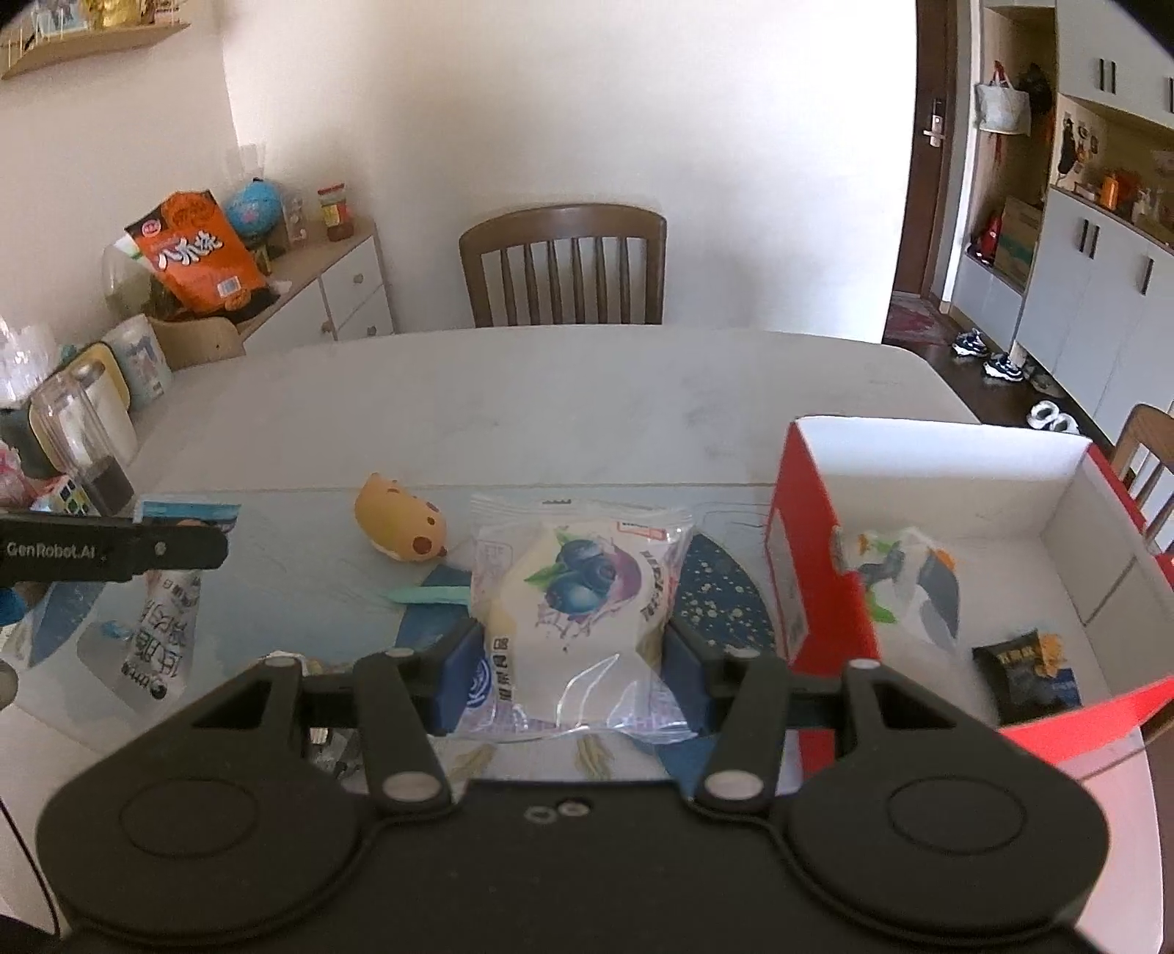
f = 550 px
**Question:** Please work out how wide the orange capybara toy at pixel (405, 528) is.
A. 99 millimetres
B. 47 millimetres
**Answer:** B

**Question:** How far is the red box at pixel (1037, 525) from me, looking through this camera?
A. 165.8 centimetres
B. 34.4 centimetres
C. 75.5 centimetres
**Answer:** B

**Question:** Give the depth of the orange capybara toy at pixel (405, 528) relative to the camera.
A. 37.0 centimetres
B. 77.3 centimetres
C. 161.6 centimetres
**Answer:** A

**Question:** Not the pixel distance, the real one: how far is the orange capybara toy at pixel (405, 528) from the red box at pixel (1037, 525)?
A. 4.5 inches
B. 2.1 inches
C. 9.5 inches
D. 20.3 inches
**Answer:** D

